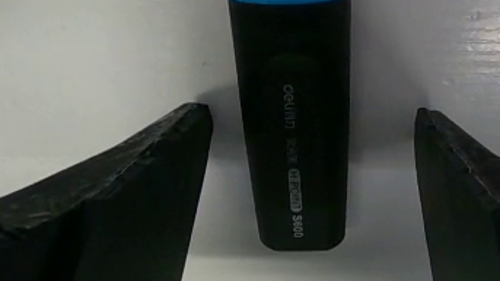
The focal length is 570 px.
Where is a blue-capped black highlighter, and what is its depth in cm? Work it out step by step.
Pixel: (290, 8)
Edges: (236, 58), (349, 58)
Size in pixels = 349 - 236 = 113 px
True size ≈ 2.6 cm
Depth = focal length × true size / size in pixels = 570 × 2.6 / 113 = 13.1 cm
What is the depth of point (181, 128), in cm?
12.7
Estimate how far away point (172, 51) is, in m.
0.144
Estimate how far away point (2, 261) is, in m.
0.059
